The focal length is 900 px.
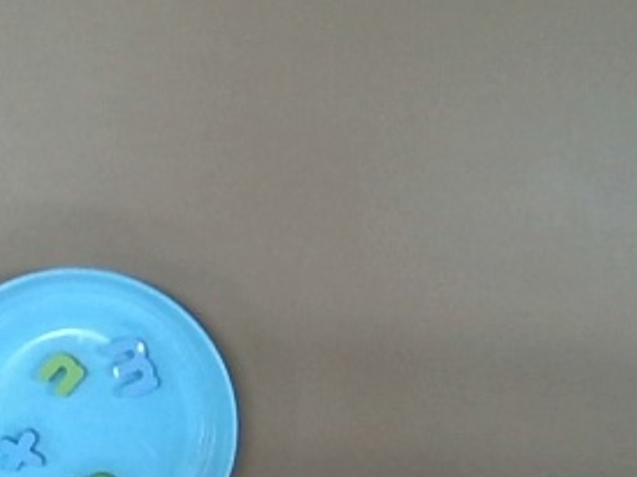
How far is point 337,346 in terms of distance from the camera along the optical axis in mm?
584

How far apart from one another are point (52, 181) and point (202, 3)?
144 mm

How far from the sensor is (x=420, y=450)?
23.48 inches

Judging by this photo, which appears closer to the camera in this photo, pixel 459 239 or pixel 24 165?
pixel 24 165

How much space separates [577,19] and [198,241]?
0.916 ft

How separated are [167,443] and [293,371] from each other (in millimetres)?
93

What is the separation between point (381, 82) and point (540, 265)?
0.158 metres

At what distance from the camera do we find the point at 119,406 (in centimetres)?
55.4

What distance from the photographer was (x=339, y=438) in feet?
1.920

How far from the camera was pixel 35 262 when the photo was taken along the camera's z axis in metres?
0.547

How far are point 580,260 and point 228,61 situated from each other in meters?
0.262

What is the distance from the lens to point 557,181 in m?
0.610

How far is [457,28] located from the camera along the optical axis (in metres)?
0.596

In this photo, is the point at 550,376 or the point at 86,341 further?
the point at 550,376

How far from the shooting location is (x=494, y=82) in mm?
601

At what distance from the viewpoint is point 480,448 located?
60.4 cm

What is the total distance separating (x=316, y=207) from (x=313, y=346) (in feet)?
0.292

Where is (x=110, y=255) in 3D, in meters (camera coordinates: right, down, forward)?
(-0.131, 0.011, 0.556)

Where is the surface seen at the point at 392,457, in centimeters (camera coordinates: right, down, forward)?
(4.8, 14.5, 59.3)

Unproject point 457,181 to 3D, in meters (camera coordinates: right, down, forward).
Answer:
(0.087, -0.035, 0.598)

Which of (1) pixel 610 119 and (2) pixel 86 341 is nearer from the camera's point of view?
(2) pixel 86 341
